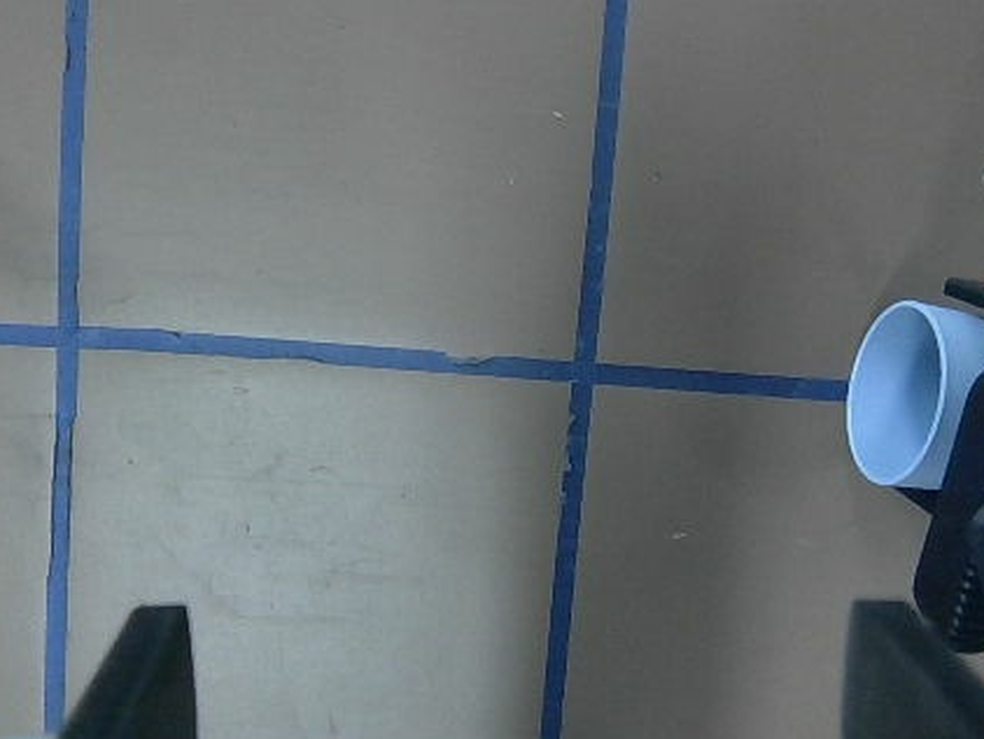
<question>from the fingertips, is the cup under 0.2m away</question>
<answer>no</answer>
